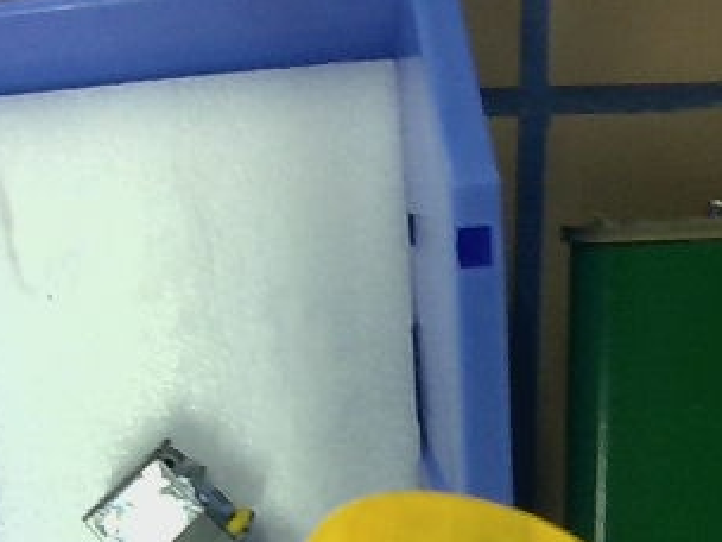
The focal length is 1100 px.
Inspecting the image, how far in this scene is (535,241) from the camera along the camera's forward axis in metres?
0.404

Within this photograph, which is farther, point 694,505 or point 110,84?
point 110,84

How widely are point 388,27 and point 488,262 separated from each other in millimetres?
118

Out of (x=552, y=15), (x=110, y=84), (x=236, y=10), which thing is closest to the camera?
(x=236, y=10)

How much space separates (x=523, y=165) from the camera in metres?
0.402

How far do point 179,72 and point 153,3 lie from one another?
41 mm

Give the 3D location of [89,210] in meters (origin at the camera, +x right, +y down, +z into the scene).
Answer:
(-0.091, -0.020, 0.367)

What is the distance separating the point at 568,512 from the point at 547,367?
0.068 m

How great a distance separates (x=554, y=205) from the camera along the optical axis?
1.325 feet

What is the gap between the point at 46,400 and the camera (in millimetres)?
371

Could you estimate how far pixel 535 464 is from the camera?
0.407m

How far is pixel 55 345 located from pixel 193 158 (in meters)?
0.079

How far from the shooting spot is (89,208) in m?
0.367

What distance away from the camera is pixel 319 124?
366mm

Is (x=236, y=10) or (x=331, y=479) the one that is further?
(x=331, y=479)

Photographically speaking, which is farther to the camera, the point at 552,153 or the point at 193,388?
the point at 552,153

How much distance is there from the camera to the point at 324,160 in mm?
367

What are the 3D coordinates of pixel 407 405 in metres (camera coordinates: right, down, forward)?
(0.016, 0.046, 0.375)

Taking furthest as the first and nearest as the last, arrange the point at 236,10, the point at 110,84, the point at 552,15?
the point at 552,15 → the point at 110,84 → the point at 236,10

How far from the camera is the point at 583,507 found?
13.61 inches

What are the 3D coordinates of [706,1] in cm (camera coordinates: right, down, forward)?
(11.9, -9.3, 40.0)

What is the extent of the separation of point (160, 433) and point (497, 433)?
0.147 meters

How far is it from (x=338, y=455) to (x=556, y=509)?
0.090 m
